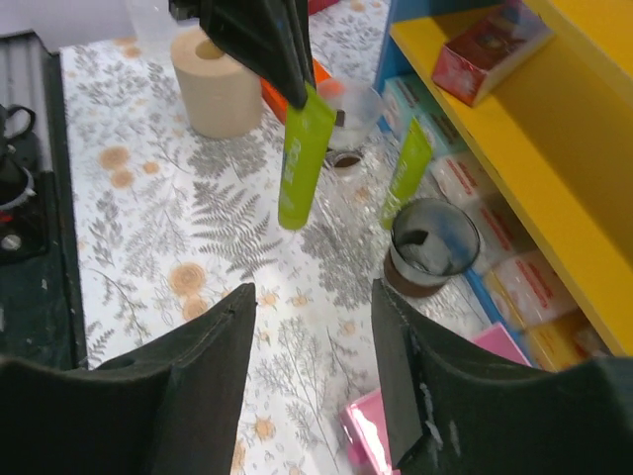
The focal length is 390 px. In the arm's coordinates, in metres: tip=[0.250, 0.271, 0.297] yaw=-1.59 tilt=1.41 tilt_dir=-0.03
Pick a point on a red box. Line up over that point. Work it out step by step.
Red box: pixel (478, 58)
Where the gripper would land: (303, 403)
Error right in the picture ≈ 0.159 m
Error up in the picture ≈ 0.280 m
Picture right, in the arm's axes = (cos(yaw), sin(yaw)) = (cos(-1.59), sin(-1.59)) = (-0.019, -1.000)
Picture up, in the arm's axes = (-sin(yaw), cos(yaw)) = (1.000, -0.019)
Move = error right · picture right + error up · picture up = 0.159 · (-0.019, -1.000) + 0.280 · (1.000, -0.019) = (0.277, -0.164) m
Goal = tip + move = (0.250, 0.271) + (0.277, -0.164) = (0.527, 0.107) m
Length of the move = √(0.277² + (-0.164)²) = 0.322 m
Lined up to begin with (within 0.02 m)? 0.322 ≥ 0.02, so no
